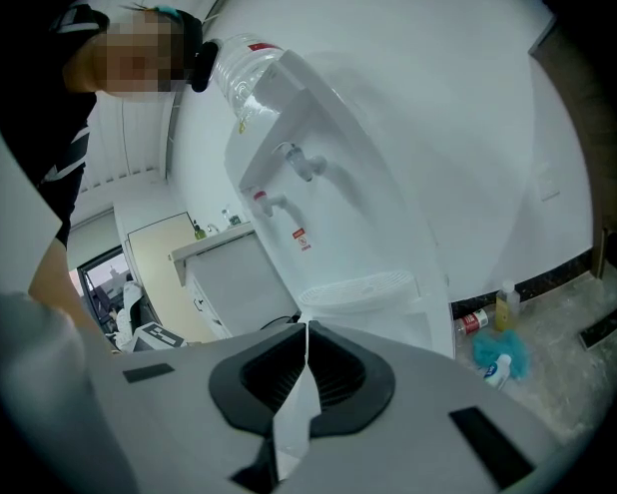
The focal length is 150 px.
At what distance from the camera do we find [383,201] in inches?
6.52

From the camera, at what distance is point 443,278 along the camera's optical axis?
0.15m

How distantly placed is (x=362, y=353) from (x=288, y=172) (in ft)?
0.92

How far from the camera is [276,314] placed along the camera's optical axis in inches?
30.93

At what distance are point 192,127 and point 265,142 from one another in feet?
5.51

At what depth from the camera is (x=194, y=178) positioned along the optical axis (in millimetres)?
1297

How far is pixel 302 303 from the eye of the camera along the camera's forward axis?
0.33 m

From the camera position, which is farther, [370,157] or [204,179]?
[204,179]

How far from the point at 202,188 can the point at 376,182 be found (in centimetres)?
163.6

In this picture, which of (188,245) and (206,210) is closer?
(188,245)

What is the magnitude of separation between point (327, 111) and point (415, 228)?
174 millimetres

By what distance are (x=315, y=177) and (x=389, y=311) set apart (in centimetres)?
23.4

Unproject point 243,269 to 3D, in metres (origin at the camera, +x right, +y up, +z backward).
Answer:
(-0.341, -0.120, -0.745)

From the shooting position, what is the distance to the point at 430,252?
0.484 feet

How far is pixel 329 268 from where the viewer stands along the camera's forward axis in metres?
0.28

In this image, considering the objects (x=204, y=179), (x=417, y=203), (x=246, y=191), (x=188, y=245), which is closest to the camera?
(x=417, y=203)

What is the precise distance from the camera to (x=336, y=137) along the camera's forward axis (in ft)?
0.60

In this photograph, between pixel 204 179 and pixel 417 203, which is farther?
pixel 204 179

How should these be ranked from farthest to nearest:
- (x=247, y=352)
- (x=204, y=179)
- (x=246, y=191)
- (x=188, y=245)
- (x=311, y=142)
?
(x=204, y=179) → (x=188, y=245) → (x=246, y=191) → (x=311, y=142) → (x=247, y=352)

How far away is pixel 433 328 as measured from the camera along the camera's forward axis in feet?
0.67

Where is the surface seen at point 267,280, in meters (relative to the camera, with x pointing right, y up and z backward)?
(-0.233, -0.192, -0.822)

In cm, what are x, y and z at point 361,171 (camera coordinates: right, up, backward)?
(7.2, 10.2, -18.5)

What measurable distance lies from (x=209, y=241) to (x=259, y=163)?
546 millimetres
